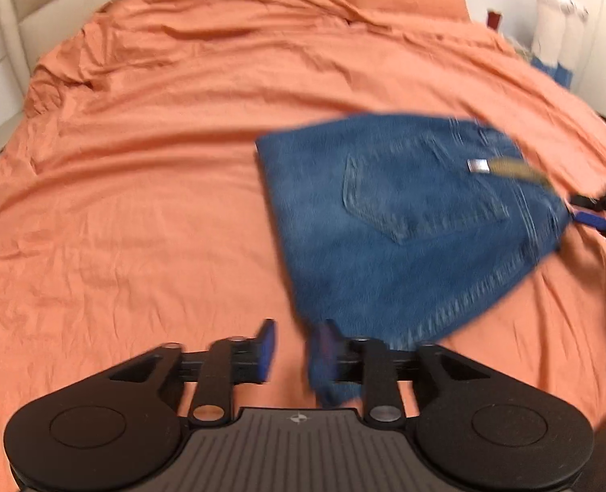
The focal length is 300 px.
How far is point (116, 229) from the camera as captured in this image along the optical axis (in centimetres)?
28.1

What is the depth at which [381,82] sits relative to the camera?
44.2 centimetres

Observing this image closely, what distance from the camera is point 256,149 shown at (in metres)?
0.357

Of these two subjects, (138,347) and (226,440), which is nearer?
(226,440)

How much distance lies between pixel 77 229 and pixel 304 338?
0.287 m

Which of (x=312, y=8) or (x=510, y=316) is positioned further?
(x=312, y=8)

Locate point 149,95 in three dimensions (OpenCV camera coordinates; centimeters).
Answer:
(-28.6, -28.4, 46.0)

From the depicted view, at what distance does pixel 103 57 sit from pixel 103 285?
69.7cm

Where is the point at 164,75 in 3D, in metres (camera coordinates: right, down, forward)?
(-0.279, -0.351, 0.495)

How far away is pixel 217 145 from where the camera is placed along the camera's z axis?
14.25 inches

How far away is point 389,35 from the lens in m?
0.618

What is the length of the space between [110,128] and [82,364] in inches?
14.89

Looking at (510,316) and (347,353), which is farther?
(510,316)

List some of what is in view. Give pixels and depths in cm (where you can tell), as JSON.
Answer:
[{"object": "olive drawstring", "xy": [515, 170]}, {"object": "blue jeans", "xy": [410, 226]}, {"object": "orange bed sheet", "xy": [134, 186], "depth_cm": 32.2}]

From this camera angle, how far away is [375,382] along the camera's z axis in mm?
73

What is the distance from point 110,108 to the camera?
0.445 meters

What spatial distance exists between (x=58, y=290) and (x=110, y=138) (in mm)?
256

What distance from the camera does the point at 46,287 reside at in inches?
9.26
